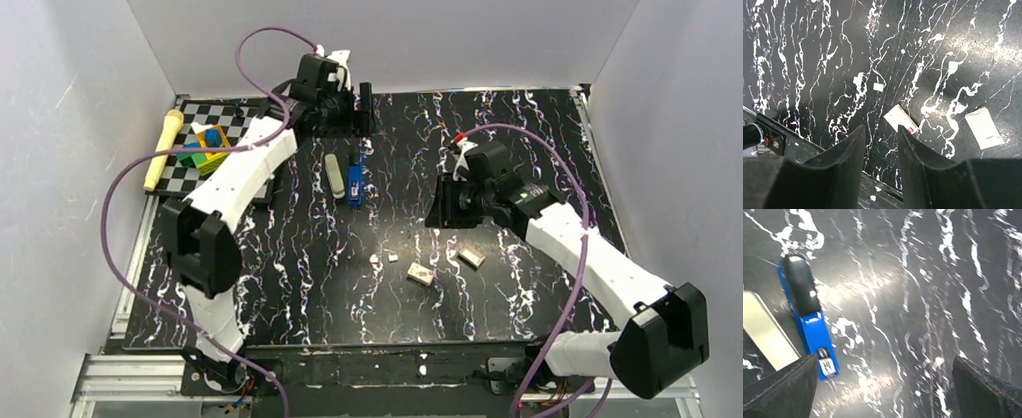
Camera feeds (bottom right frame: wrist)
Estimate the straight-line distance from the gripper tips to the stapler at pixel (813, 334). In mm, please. 170 mm
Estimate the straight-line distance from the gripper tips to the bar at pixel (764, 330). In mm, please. 183 mm
